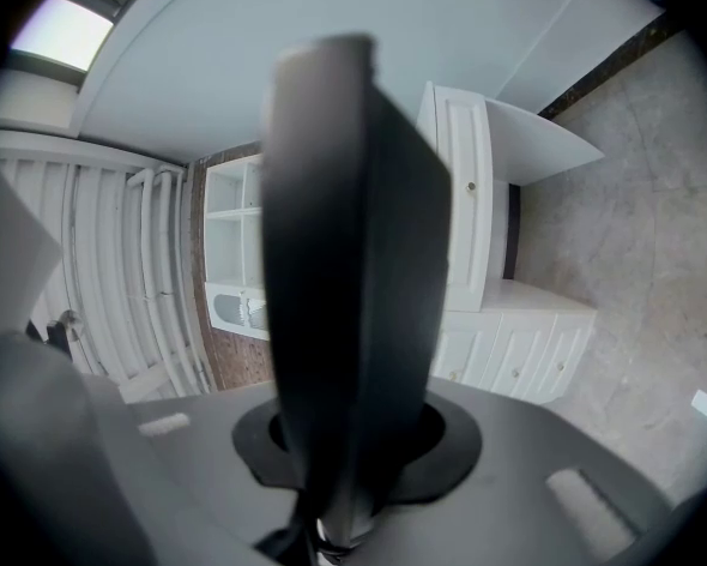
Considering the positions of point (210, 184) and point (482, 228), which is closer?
point (482, 228)

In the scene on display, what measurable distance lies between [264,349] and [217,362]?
2.429 feet

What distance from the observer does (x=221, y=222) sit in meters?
0.965

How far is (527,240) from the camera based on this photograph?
30.56 inches

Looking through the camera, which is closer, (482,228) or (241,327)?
(482,228)

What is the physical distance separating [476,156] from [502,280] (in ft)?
2.636

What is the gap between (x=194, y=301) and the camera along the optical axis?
1.411 meters

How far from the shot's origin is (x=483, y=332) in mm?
407

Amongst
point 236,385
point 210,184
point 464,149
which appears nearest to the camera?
point 464,149

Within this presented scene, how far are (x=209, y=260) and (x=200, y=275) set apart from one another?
2.010 ft

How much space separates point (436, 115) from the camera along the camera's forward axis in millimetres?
326

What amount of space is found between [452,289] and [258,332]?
0.976 meters

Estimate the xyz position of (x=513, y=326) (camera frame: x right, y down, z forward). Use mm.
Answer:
(436, 123, 392)

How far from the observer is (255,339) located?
135.3cm

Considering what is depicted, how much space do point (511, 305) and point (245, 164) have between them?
128.4 centimetres

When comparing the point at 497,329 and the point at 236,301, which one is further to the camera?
the point at 236,301

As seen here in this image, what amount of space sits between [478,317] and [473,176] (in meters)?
0.346

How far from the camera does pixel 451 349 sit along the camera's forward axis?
0.429m

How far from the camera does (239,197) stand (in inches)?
40.35

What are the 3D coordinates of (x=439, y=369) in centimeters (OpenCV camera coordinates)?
(23.5, 24.2, 44.8)

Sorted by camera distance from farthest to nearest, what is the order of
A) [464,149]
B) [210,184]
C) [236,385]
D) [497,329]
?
1. [236,385]
2. [210,184]
3. [497,329]
4. [464,149]

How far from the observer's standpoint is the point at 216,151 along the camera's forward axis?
1.082 metres

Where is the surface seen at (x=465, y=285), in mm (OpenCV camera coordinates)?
(269, 8, 394)
